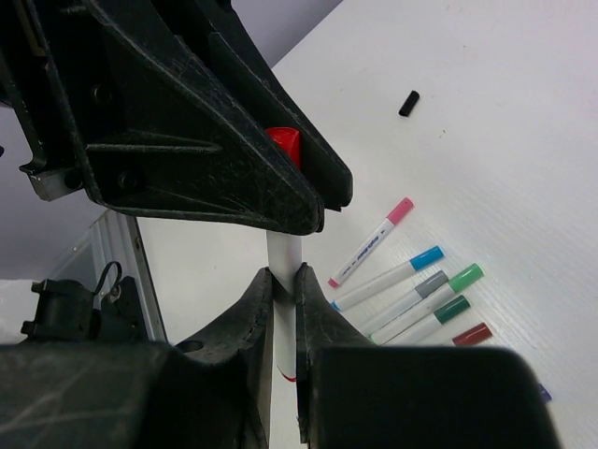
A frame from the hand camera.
Operator: Work out which of the surface at (488, 319) and the surface at (147, 233) is closer to the camera.
Robot: The surface at (488, 319)
Operator: Please tell me whether the surface at (130, 224) or the surface at (548, 127) is farther from the camera.
Robot: The surface at (130, 224)
Operator: Camera-to-surface at (51, 208) range? (in centimeters)
Robot: Roughly 65.1 centimeters
